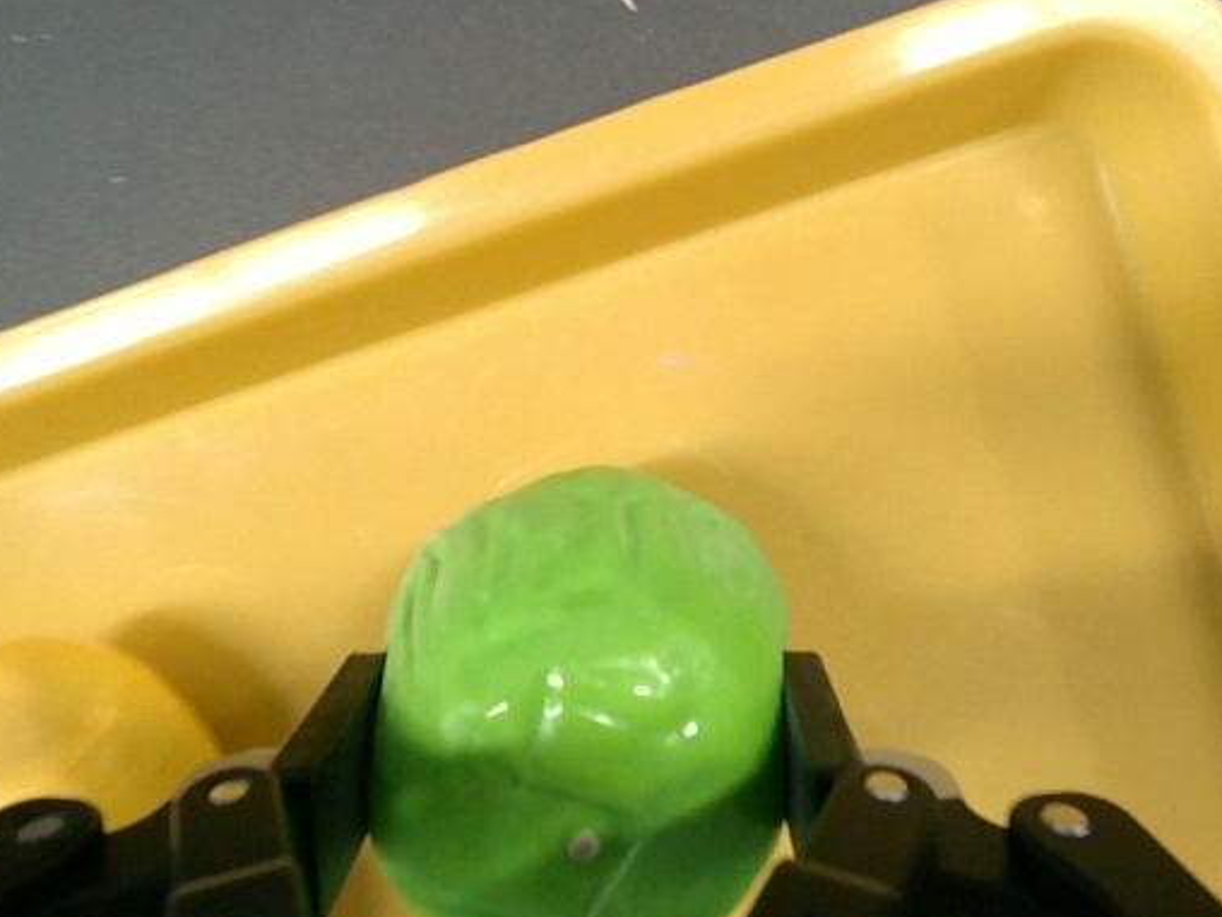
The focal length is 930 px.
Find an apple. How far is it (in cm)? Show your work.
Location: (585, 703)
Edges: (378, 705), (780, 716)
Size in pixels = √((780 − 378)² + (716 − 705)²) = 402 px
Physical size ≈ 5.8 cm
Distance = focal length × physical size ÷ size in pixels = 930 × 5.8 ÷ 402 = 13.4 cm
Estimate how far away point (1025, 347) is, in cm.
19.8
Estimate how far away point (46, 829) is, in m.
0.106
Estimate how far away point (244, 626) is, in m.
0.210
